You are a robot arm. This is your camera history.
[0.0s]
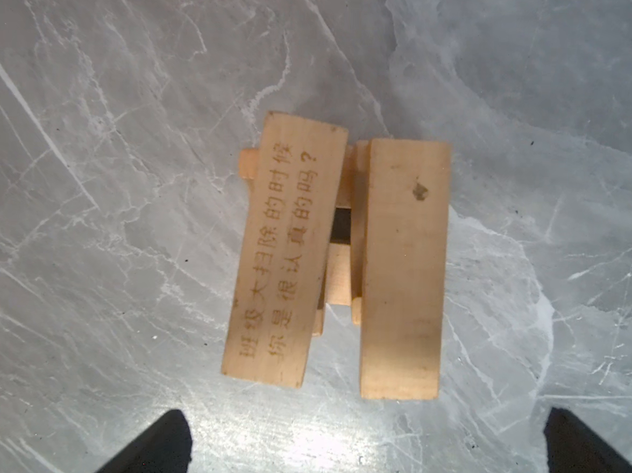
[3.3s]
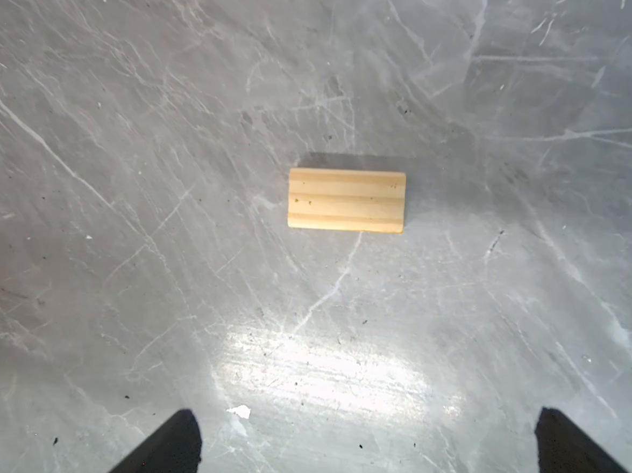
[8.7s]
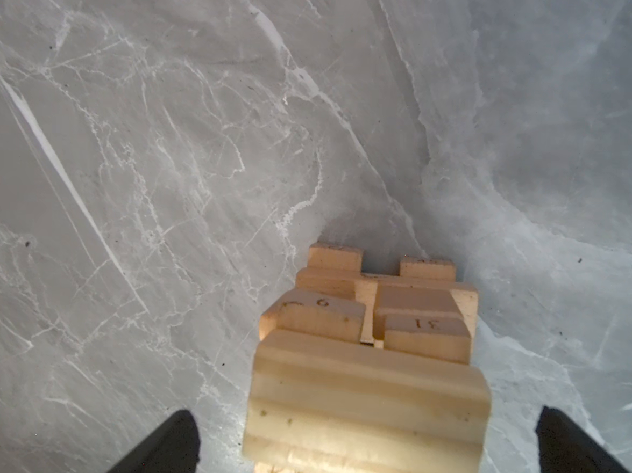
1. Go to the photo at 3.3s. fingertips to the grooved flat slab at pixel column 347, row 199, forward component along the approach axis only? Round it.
Approx. 11 centimetres.
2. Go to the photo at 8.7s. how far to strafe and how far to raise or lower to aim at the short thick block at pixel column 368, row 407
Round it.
Correction is 0 centimetres to the right and 1 centimetre up.
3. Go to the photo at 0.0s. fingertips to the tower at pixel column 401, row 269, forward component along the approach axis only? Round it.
Something like 3 centimetres.
